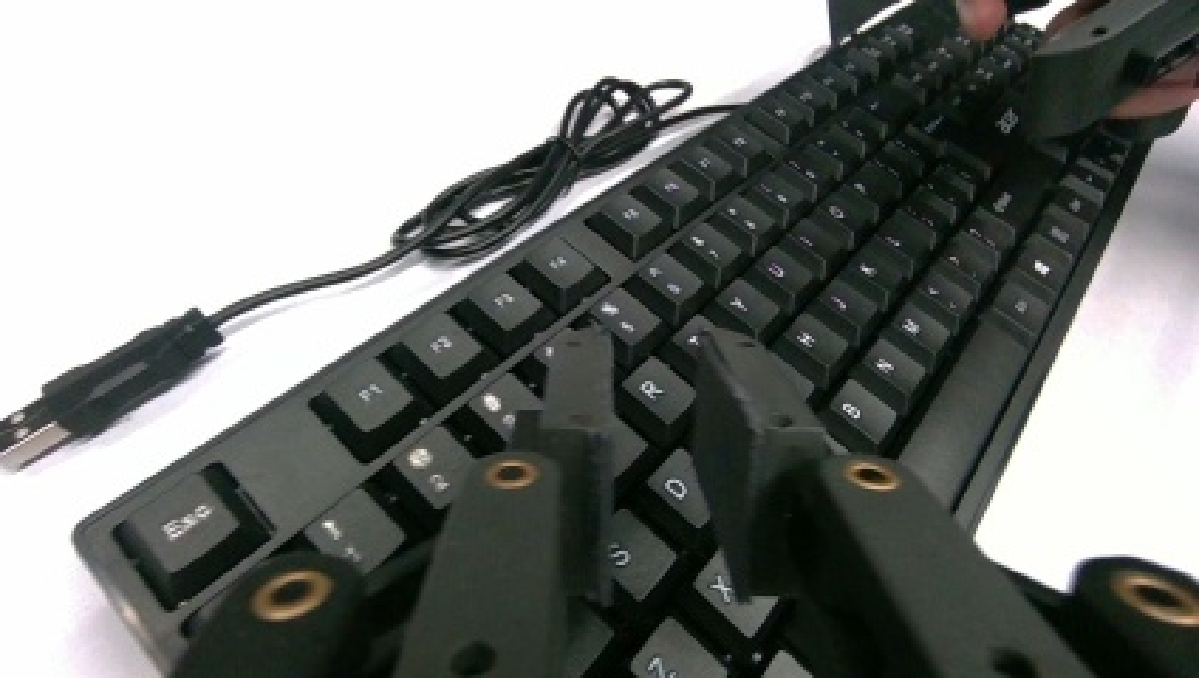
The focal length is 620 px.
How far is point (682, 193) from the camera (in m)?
0.182
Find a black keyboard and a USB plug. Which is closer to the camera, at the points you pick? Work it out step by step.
Black keyboard: pixel (855, 227), depth ≈ 19.0 cm
USB plug: pixel (111, 385), depth ≈ 13.2 cm
Compare the depths: 13.2 < 19.0
Answer: USB plug
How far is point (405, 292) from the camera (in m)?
0.171
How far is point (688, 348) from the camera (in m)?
0.150
